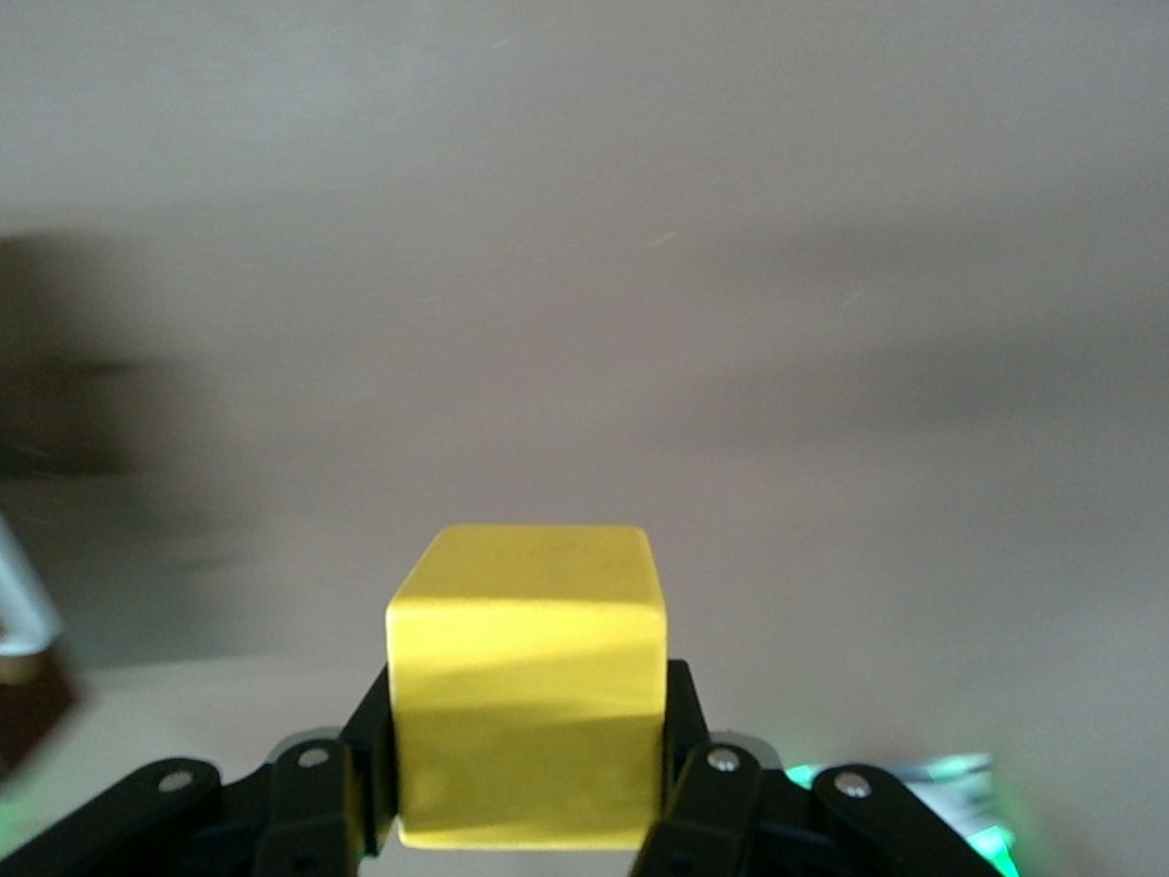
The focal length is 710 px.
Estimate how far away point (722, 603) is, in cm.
55.5
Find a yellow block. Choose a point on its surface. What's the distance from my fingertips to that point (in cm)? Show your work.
Where the fingertips would meet: at (542, 698), depth ≈ 16.4 cm
Yellow block: at (525, 631), depth ≈ 12.2 cm
Forward = object depth - fingertip depth = 12.2 - 16.4 = -4.2 cm
Right of the fingertips ≈ 0.0 cm
Down from the fingertips ≈ -2.7 cm
Total distance = √(forward² + right² + down²) = √((-4.2)² + 0.0² + (-2.7)²) = 5.0 cm
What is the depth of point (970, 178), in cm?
41.4
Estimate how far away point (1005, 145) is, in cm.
40.6
